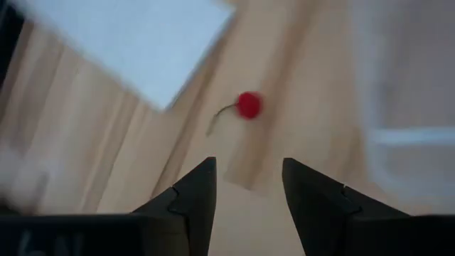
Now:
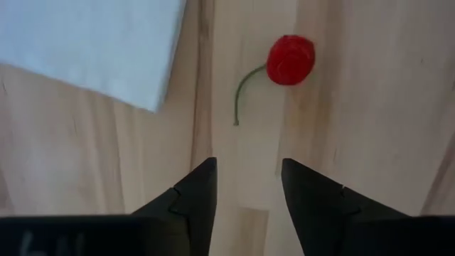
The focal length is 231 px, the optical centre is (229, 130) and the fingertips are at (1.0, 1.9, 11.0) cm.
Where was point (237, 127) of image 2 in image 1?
[208, 137]
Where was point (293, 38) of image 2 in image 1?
[252, 93]
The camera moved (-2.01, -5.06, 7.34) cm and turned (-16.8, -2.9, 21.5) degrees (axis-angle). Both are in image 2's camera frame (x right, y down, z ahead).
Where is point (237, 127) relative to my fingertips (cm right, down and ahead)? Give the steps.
Match in image 1: (208, 137)
Lens distortion: small
Without the rotation = (208, 137) rotated by (16.8, 2.9, -21.5) degrees = (210, 75)
Parallax in y = 75 - 127 = -52 px
Pixels from centre = 75 - 130 = -55 px
Depth = (focal length * move down - pixels from centre * move ahead) / parallax = (231 * (-5.06) - (-55) * 7.34) / (-52) = (-1168.86 - (-403.7)) / (-52) = -765.16 / (-52) = 14.7 cm
Right of the camera = (x - centre x) * depth / focal length = (237 - 229) * 14.7 / 231 = 0.5 cm
Down from the camera = (y - centre y) * depth / focal length = (127 - 130) * 14.7 / 231 = -0.2 cm
From the fingertips = (right, down, depth) - fingertips = (0.5, -0.2, 14.7) - (1.0, 1.9, 11.0) = (-0.5, -2.1, 3.7) cm
Between the fingers? no
